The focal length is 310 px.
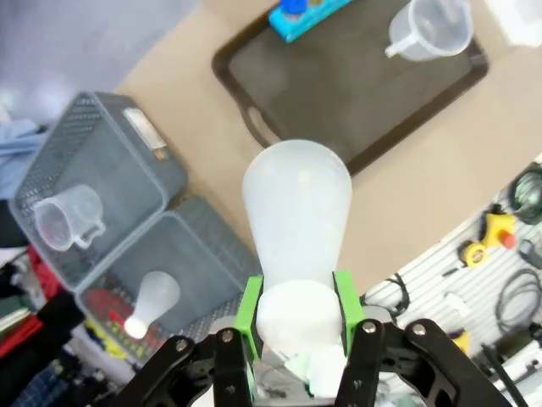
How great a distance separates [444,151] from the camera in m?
0.473

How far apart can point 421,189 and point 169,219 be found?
0.456 metres

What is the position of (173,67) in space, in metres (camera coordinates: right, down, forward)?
(-0.171, -0.238, 0.464)

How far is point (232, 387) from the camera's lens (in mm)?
77

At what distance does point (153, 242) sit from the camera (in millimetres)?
564

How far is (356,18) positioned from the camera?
0.413 meters

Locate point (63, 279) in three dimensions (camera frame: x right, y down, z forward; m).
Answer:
(-0.393, 0.132, 0.472)

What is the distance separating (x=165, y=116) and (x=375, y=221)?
1.345ft

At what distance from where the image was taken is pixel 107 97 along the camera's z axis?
16.11 inches

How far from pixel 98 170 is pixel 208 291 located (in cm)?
32.2

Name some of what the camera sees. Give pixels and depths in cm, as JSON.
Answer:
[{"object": "flask", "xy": [296, 198], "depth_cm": 16.9}]

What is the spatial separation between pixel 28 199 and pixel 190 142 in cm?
36.0

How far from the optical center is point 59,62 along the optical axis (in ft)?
4.295

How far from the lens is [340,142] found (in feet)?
1.578

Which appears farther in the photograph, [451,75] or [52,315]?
[52,315]

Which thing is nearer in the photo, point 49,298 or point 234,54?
point 234,54

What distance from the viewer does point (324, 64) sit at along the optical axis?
0.442 m

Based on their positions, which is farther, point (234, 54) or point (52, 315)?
point (52, 315)
